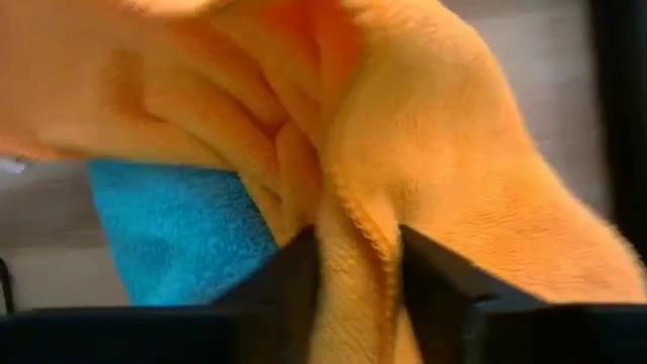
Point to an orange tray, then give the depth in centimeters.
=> This photo doesn't show any orange tray.
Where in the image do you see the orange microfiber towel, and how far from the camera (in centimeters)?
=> <425, 152>, 10.6 cm
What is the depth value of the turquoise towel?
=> Looks like 11.8 cm.
